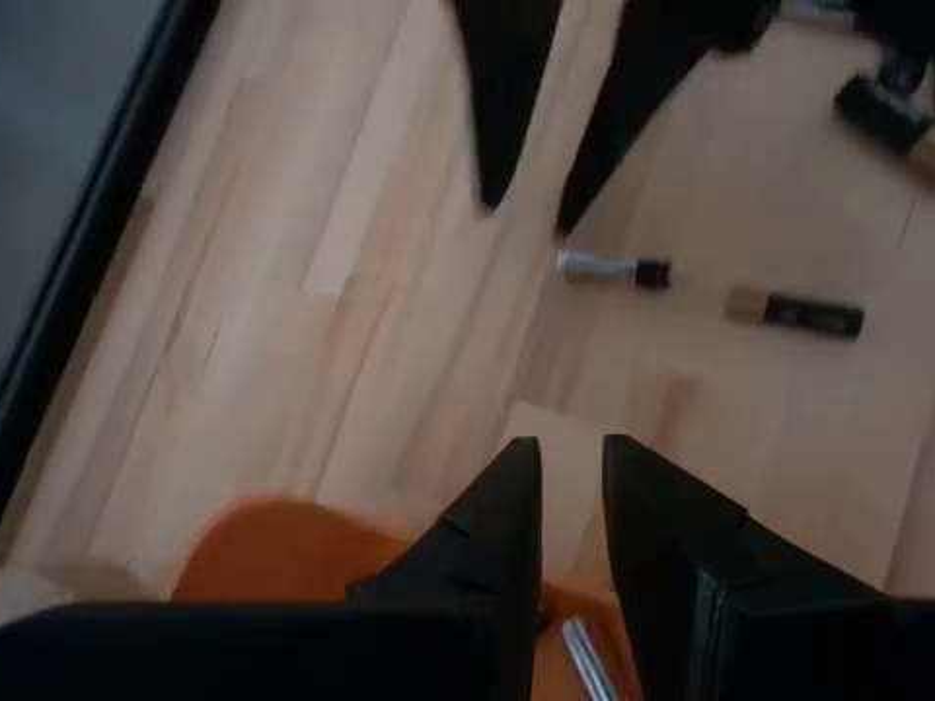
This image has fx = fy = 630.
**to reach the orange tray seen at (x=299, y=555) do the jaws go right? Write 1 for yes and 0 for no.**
0

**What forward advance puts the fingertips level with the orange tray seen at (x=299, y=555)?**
around 7.9cm

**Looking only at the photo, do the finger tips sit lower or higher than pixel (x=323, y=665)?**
higher

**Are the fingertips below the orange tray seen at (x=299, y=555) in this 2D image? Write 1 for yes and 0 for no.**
0

